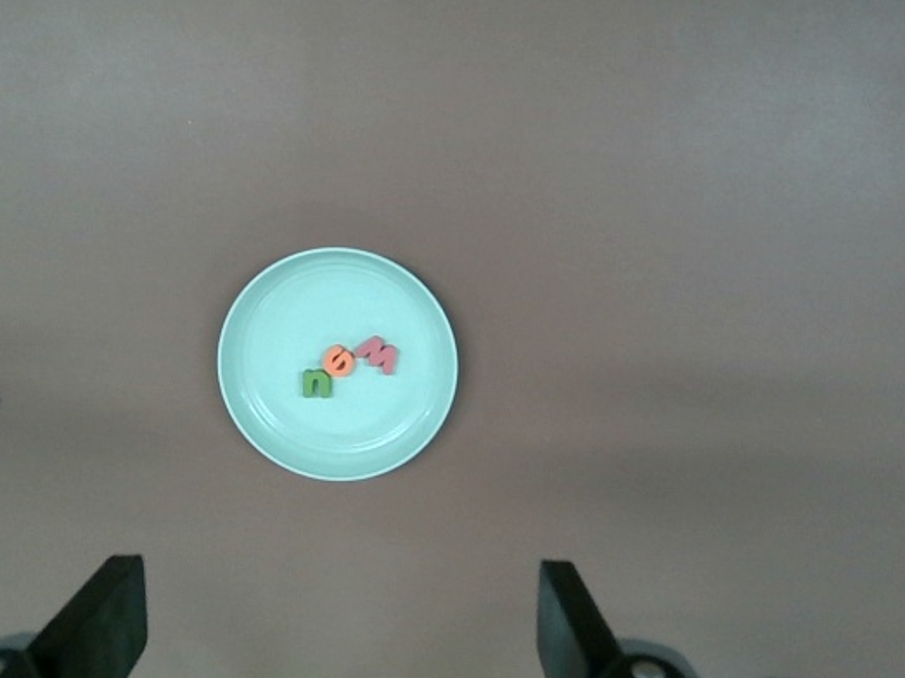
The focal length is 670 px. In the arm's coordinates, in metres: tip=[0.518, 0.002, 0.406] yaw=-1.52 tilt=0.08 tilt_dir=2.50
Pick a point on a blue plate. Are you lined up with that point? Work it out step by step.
Blue plate: at (324, 298)
Where the gripper would land: (399, 316)
Gap right in the picture ≈ -0.062 m
Gap up in the picture ≈ 0.015 m
Picture right, in the arm's axes = (cos(yaw), sin(yaw)) = (cos(-1.52), sin(-1.52)) = (0.051, -0.999)
Picture up, in the arm's axes = (-sin(yaw), cos(yaw)) = (0.999, 0.051)
Move = gap right * picture right + gap up * picture up = -0.062 * (0.051, -0.999) + 0.015 * (0.999, 0.051) = (0.012, 0.063) m
Goal = tip + move = (0.518, 0.002) + (0.012, 0.063) = (0.530, 0.065) m
Length of the move = sqrt(0.012^2 + 0.063^2) = 0.064 m
Lined up (within 0.02 m)? 0.064 >= 0.02, so no
